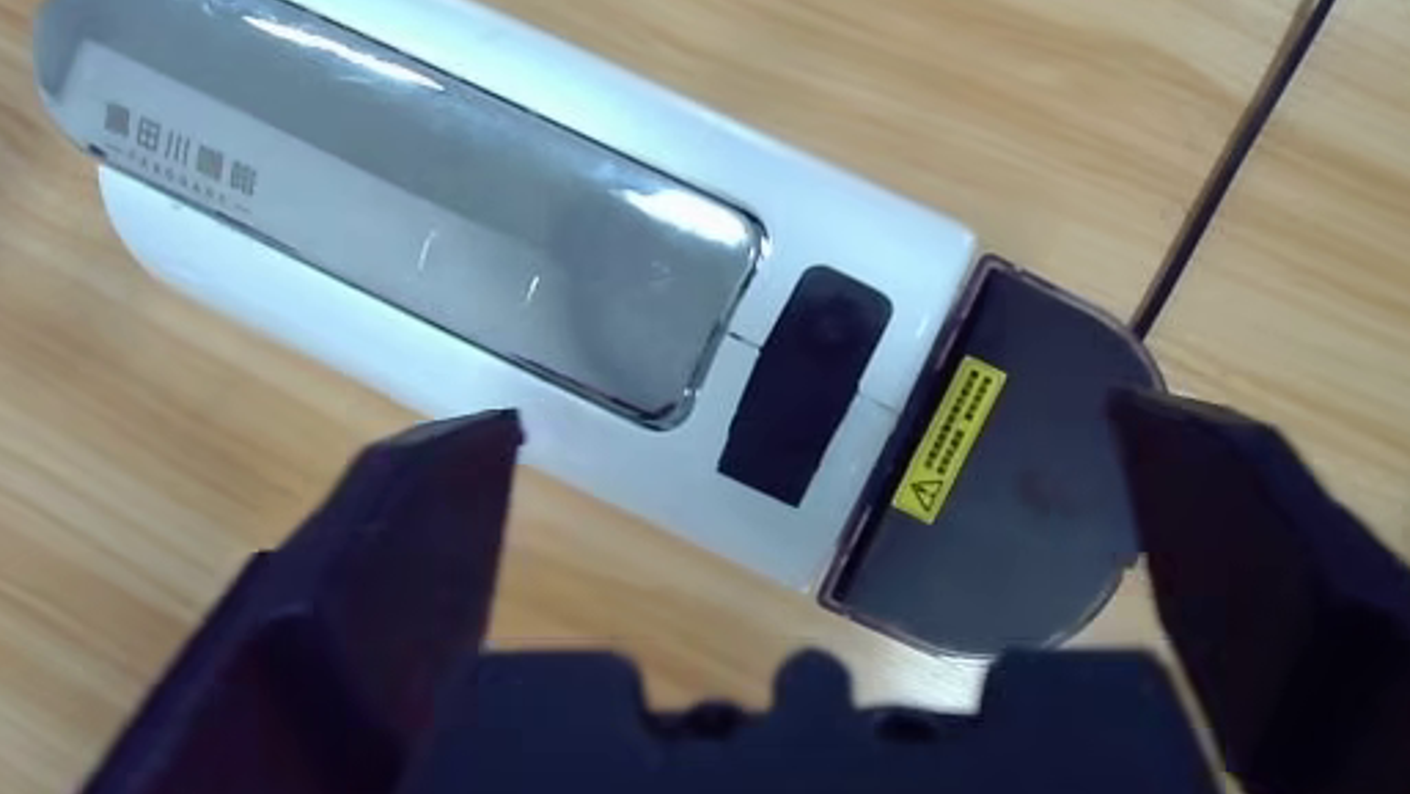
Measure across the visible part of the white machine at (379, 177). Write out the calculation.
Actual size ≈ 23.8 cm
Edge pixels: (39, 21), (971, 449)
Size in pixels = √((971 - 39)² + (449 - 21)²) = 1026 px
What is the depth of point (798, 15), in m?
0.386
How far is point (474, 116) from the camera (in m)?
0.173
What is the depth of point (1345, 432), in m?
0.371
